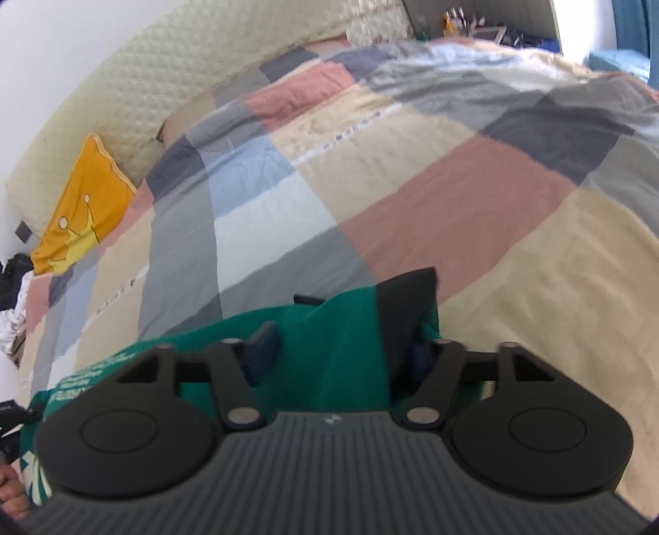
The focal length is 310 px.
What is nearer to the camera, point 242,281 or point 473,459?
point 473,459

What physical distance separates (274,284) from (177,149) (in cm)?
56.3

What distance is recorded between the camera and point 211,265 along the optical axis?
40.3 centimetres

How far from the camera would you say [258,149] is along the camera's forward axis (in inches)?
24.82

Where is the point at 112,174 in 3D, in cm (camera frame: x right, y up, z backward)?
(-74.6, 26.6, -78.8)

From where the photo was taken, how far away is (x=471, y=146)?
359 millimetres

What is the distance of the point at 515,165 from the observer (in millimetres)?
302

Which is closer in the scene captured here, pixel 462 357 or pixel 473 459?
pixel 473 459

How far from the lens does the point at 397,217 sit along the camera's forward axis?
329 millimetres

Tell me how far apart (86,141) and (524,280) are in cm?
121.8

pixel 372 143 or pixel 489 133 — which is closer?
pixel 489 133

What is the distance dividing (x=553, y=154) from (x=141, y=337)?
1.935 ft

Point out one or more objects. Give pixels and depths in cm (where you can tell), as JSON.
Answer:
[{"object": "garment", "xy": [406, 305]}, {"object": "bed", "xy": [412, 185], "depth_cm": 35.8}]

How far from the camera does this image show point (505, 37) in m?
0.783

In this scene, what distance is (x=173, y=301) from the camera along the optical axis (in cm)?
38.2

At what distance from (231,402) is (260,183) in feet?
1.648

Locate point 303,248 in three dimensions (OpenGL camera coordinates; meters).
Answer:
(-0.039, 0.007, -0.355)

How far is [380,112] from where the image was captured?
53.2 cm
